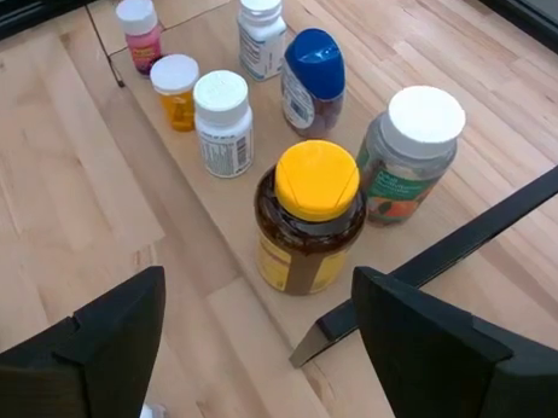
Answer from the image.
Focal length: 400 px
Looking through the camera, which side of the white-capped medicine bottle at x=222, y=109 does the blue-capped bottle at x=314, y=64 not sit on, right or left? -> Left.
Suppose the white-capped medicine bottle at x=222, y=109 stays put and the white cap at x=424, y=122 gets nudged toward it. Seen from the camera, does the white cap at x=424, y=122 slide left or right? -> Left.
